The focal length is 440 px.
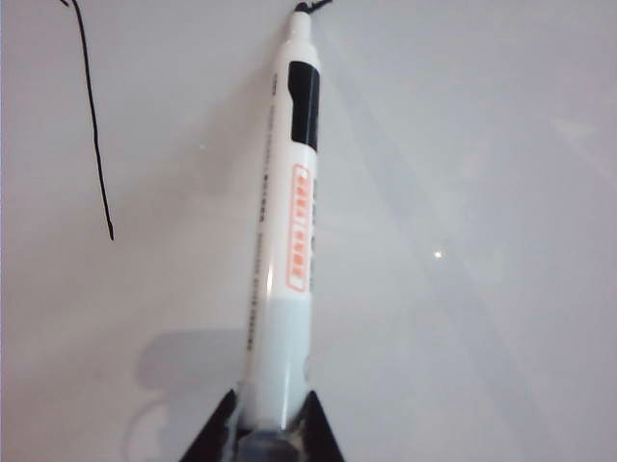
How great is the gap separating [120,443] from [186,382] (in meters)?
0.09

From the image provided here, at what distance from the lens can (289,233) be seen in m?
0.11

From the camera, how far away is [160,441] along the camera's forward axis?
27.8 cm

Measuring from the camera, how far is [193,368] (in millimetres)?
241

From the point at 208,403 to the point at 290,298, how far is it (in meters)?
0.18

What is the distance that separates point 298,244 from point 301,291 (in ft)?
0.04

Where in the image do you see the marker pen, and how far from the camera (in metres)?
(287, 241), 0.107 metres

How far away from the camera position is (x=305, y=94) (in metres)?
0.12

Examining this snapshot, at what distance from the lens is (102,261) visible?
8.55 inches

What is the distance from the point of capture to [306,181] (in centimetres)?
11.6

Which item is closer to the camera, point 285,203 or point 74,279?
point 285,203

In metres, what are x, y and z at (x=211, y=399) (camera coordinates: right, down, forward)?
(-0.058, 0.097, 0.249)

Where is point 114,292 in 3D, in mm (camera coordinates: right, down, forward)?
(-102, 32, 226)

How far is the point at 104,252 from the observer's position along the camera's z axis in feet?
0.70

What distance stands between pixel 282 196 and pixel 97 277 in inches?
6.06

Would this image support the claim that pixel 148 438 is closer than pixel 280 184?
No

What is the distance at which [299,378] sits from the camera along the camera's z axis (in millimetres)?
95
